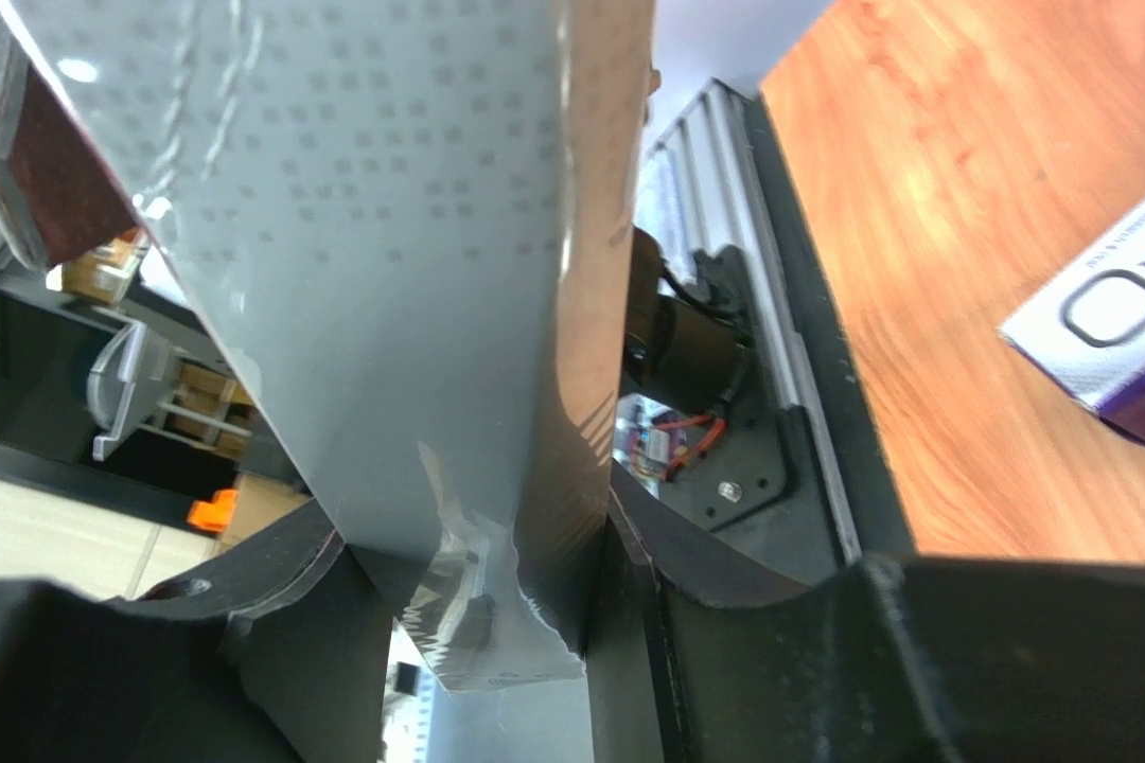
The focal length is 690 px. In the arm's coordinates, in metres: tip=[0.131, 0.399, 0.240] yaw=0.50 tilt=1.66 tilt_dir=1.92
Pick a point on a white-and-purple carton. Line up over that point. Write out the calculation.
White-and-purple carton: at (1091, 330)
Spot straight below the gripper: (1084, 696)
Gap right in the picture ≈ 0.079 m
Gap up in the picture ≈ 0.079 m
Picture right, in the arm's axes = (cos(yaw), sin(yaw)) = (cos(0.50), sin(0.50)) = (0.878, 0.479)
Picture up, in the arm's axes = (-sin(yaw), cos(yaw)) = (-0.479, 0.878)
Move = gap right * picture right + gap up * picture up = 0.079 * (0.878, 0.479) + 0.079 * (-0.479, 0.878) = (0.032, 0.107) m
Goal = tip + move = (0.131, 0.399) + (0.032, 0.107) = (0.163, 0.506) m
Distance to move = sqrt(0.032^2 + 0.107^2) = 0.112 m
Lined up to begin with (within 0.02 m)? 0.112 >= 0.02, so no
